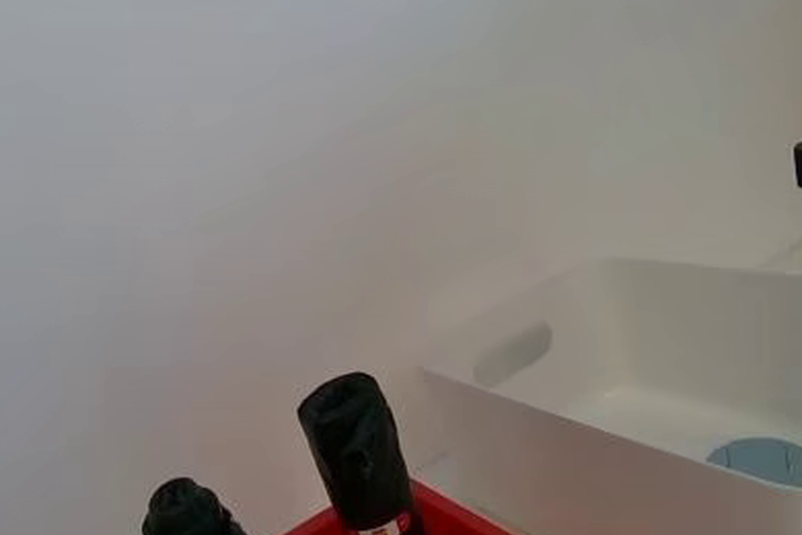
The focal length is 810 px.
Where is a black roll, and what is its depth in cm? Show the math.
Location: (346, 416)
Opposite edges: (346, 526), (413, 500)
Apparent size = √((413 − 346)² + (526 − 500)²) = 72 px
Physical size ≈ 3.7 cm
Depth = focal length × physical size / apparent size = 810 × 3.7 / 72 = 41.6 cm
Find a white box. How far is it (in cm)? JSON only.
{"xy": [593, 394], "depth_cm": 63.3}
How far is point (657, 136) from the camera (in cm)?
70.3
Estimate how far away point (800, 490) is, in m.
0.320
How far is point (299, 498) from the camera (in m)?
0.586
